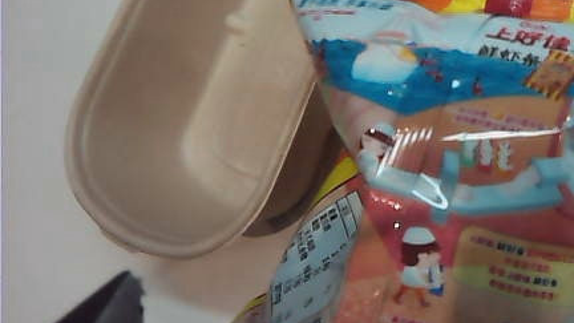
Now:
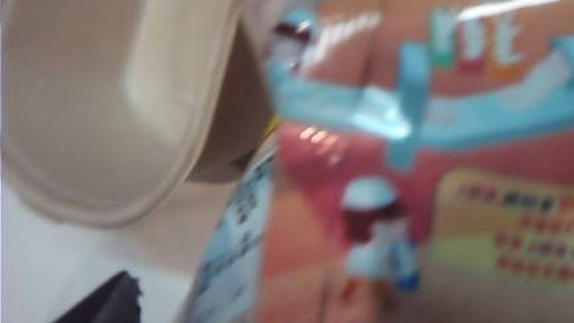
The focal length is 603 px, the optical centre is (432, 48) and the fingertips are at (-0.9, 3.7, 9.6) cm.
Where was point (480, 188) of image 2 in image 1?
[484, 238]
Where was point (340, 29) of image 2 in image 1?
[408, 138]
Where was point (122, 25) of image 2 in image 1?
[187, 98]
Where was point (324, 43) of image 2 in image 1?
[398, 145]
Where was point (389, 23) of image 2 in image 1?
[438, 138]
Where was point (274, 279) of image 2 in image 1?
[353, 283]
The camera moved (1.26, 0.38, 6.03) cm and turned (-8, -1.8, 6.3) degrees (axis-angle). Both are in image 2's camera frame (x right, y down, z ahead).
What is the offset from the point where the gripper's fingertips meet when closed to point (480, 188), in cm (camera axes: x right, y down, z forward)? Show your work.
Match in image 1: (484, 238)
Lens distortion: small
With the camera's turn undone = (484, 238) rotated by (8, 1.8, -6.3) degrees = (517, 142)
Disparity in y = 142 − 188 = -46 px
Pixels from centre = 142 − 48 = 94 px
Depth = (focal length × move down − pixels from centre × move ahead) / disparity = (603 × 0.38 − 94 × 6.03) / (-46) = (229.14 − 566.82) / (-46) = -337.68 / (-46) = 7.3 cm
Right of the camera = (x − centre x) × depth / focal length = (480 − 432) × 7.3 / 603 = 0.6 cm
Down from the camera = (y − centre y) × depth / focal length = (188 − 48) × 7.3 / 603 = 1.7 cm
Offset = (right, down, depth) − fingertips = (0.6, 1.7, 7.3) − (-0.9, 3.7, 9.6) = (1.5, -2.0, -2.3) cm
Between the fingers? no
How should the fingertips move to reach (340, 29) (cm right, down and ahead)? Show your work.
Match in image 1: (408, 138)
Lens distortion: small
With the camera's turn undone = (408, 138) rotated by (8, 1.8, -6.3) degrees = (432, 54)
Disparity in x = 432 − 340 = 92 px
Pixels from centre = 432 − 432 = 0 px
Depth = (focal length × move right − pixels from centre × move ahead) / disparity = (603 × 1.26 − 0 × 6.03) / 92 = (759.78 − 0) / 92 = 759.78 / 92 = 8.3 cm
Right of the camera = (x − centre x) × depth / focal length = (340 − 432) × 8.3 / 603 = -1.3 cm
Down from the camera = (y − centre y) × depth / focal length = (29 − 48) × 8.3 / 603 = -0.3 cm
Offset = (right, down, depth) − fingertips = (-1.3, -0.3, 8.3) − (-0.9, 3.7, 9.6) = (-0.4, -4.0, -1.3) cm
Between the fingers? no
